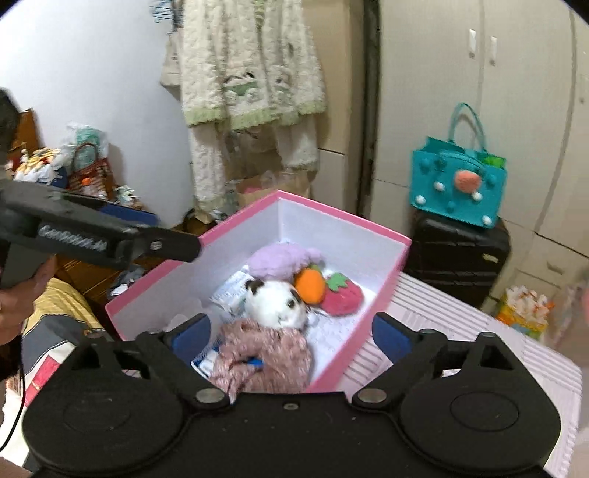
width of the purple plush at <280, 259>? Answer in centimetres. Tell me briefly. Edge to edge, the purple plush at <280, 259> spans 8.1 cm.
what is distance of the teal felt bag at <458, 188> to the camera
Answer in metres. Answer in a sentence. From where the picture was taken, the teal felt bag at <458, 188> is about 0.651 m away.
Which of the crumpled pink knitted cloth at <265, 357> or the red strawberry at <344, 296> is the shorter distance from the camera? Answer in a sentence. Between the crumpled pink knitted cloth at <265, 357> and the red strawberry at <344, 296>, the one more in the foreground is the crumpled pink knitted cloth.
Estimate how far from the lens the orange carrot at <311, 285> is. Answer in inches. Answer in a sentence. In this image, the depth of the orange carrot at <311, 285> is roughly 12.6 in.
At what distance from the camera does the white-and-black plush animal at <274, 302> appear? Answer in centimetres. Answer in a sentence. Relative to the camera, the white-and-black plush animal at <274, 302> sits at a depth of 28.7 cm.
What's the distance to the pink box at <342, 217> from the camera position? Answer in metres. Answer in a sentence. The camera is separated from the pink box at <342, 217> by 0.344 m.
